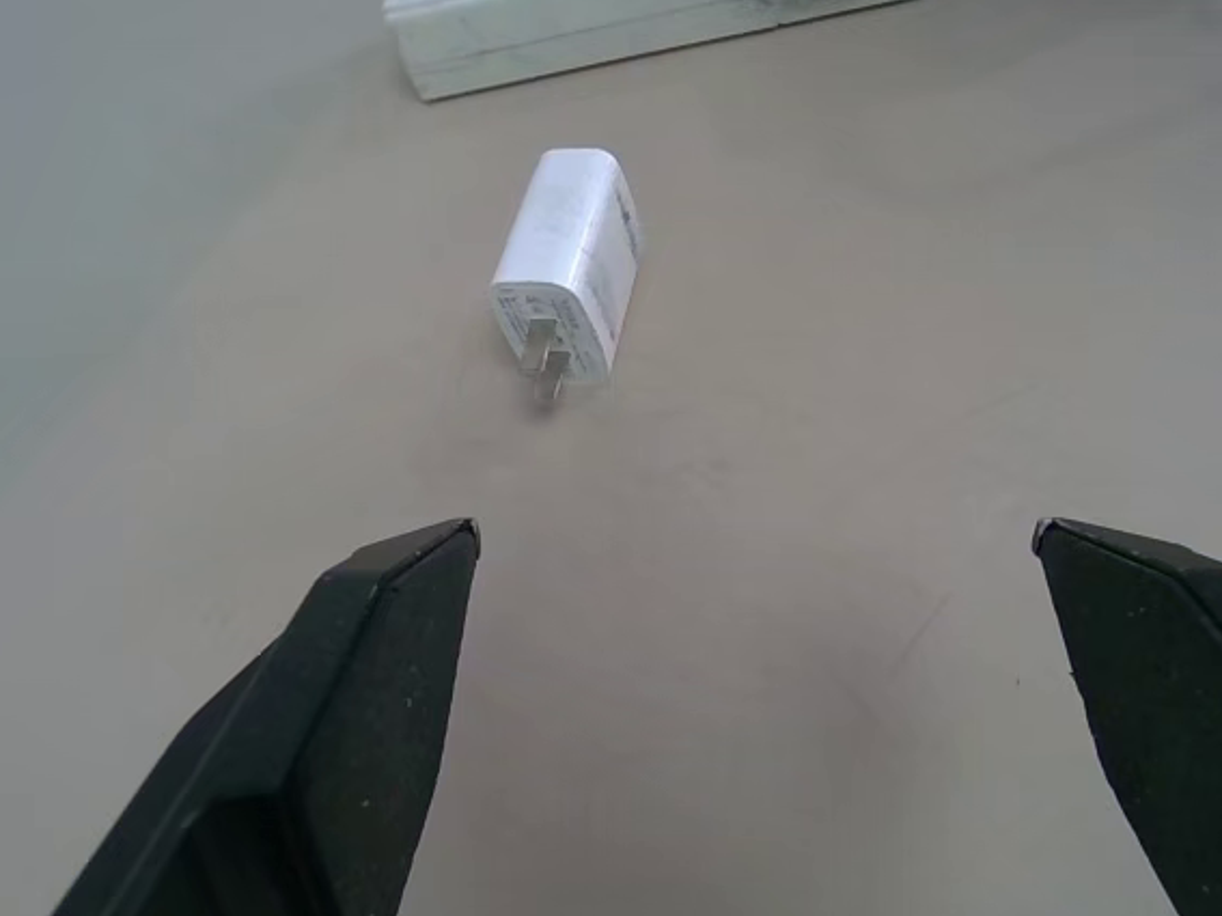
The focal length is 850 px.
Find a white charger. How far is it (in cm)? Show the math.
Pixel: (572, 257)
Edge pixels: (534, 393), (599, 149)
Apparent size = √((599 − 534)² + (393 − 149)²) = 253 px
Physical size ≈ 5.8 cm
Depth = focal length × physical size / apparent size = 850 × 5.8 / 253 = 19.5 cm
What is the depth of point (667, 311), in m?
0.211
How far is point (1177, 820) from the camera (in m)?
0.074
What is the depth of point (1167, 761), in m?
0.076
